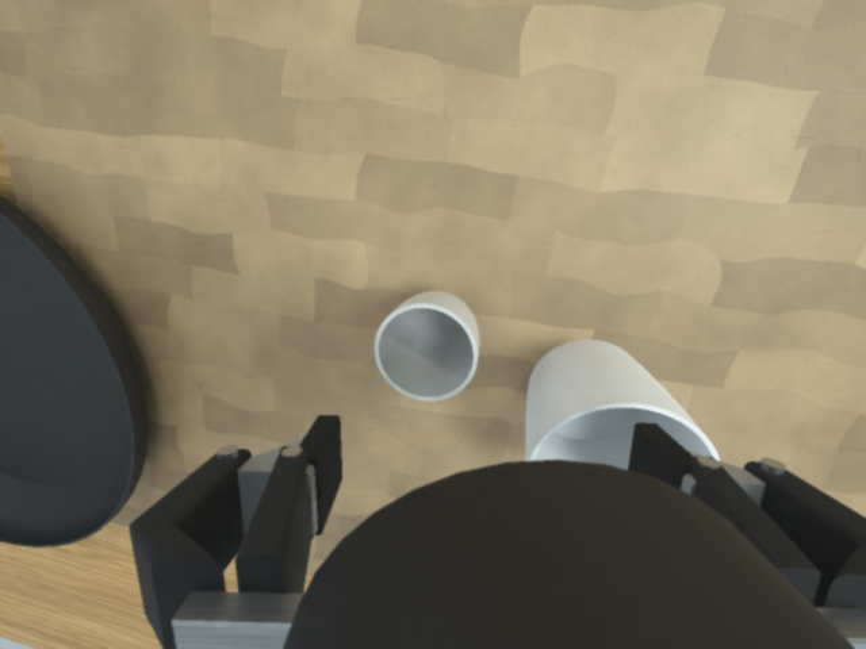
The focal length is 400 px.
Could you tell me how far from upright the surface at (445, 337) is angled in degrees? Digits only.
89
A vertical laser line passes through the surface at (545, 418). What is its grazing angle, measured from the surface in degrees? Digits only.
1
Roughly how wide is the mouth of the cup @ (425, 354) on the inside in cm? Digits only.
4.2
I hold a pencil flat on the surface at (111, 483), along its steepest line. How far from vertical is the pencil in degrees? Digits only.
64
